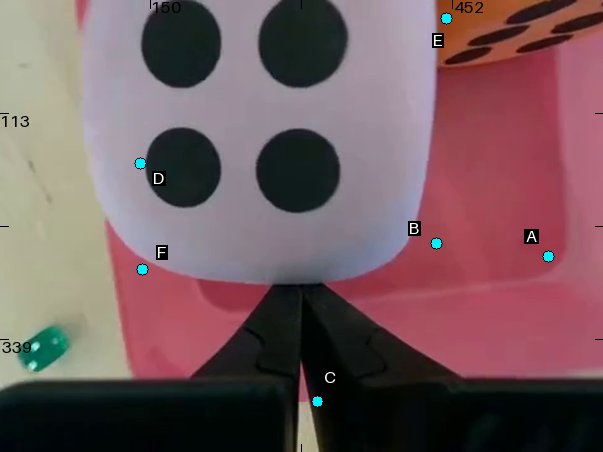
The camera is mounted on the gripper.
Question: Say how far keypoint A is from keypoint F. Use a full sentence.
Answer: A string stretched from keypoint A to keypoint F would measure 18.4 cm.

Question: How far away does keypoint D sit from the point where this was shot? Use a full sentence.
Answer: From the look of it, keypoint D is 8.9 cm from the camera.

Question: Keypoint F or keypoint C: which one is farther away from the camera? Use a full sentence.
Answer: Of keypoint F and keypoint C, the one farther from the camera is keypoint F.

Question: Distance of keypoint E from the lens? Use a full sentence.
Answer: The z-distance from the camera to keypoint E is 11.4 cm.

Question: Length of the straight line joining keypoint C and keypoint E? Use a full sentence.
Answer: As the crow flies, keypoint C to keypoint E is 10.4 cm.

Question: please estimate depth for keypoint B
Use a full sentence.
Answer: From where the picture was taken, keypoint B is about 19.0 cm away.

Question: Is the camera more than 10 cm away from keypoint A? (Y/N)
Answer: Y

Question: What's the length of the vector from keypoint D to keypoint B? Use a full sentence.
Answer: The segment joining keypoint D and keypoint B has a length of 14.1 cm.

